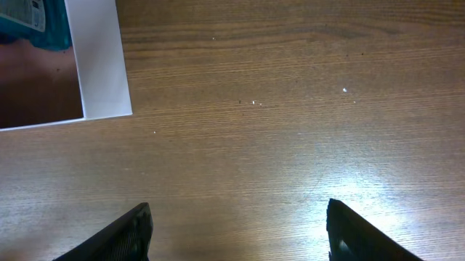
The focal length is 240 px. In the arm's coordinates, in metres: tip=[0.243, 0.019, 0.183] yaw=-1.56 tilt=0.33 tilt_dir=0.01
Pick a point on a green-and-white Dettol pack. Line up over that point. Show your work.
Green-and-white Dettol pack: pixel (33, 18)
Going straight down, the gripper lands at: (231, 143)
Error right in the picture: about -0.189 m
Error up in the picture: about 0.128 m
Picture right, in the arm's axes = (cos(yaw), sin(yaw)) = (cos(-1.56), sin(-1.56)) = (0.011, -1.000)
Picture up, in the arm's axes = (-sin(yaw), cos(yaw)) = (1.000, 0.011)
Move = error right * picture right + error up * picture up = -0.189 * (0.011, -1.000) + 0.128 * (1.000, 0.011) = (0.126, 0.190) m
Goal = tip + move = (0.243, 0.019) + (0.126, 0.190) = (0.369, 0.209) m
Distance to move = sqrt(0.126^2 + 0.190^2) = 0.228 m
Lined up before moving (within 0.02 m)? 0.228 >= 0.02, so no
